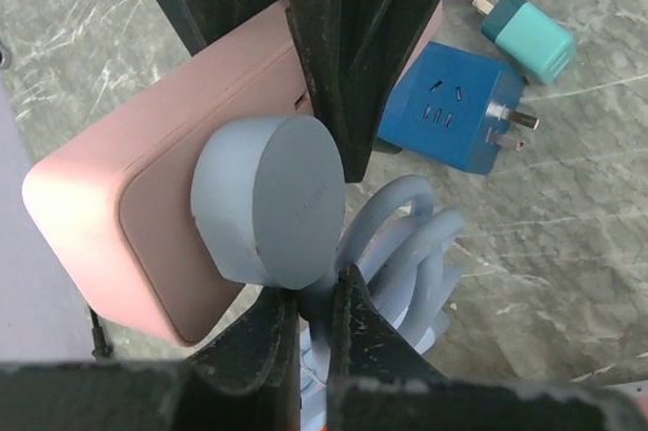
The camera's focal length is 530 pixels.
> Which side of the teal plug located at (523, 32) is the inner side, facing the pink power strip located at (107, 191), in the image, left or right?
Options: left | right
left
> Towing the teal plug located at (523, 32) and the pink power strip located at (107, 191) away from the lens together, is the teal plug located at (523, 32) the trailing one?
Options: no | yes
no
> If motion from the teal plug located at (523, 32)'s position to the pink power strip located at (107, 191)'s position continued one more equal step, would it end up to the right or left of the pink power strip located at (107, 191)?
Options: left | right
left
